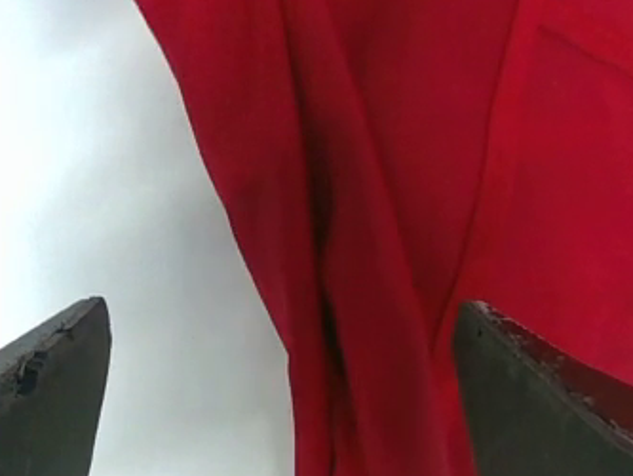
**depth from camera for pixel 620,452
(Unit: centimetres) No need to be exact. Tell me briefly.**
Around 8 cm.

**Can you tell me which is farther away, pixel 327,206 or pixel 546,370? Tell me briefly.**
Pixel 327,206 is further.

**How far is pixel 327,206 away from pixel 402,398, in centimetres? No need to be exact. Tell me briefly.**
5 cm or so.

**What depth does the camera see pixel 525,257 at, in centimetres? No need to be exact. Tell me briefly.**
The camera is 20 cm from pixel 525,257.

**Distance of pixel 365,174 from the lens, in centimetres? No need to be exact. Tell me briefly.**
It's 19 cm away.

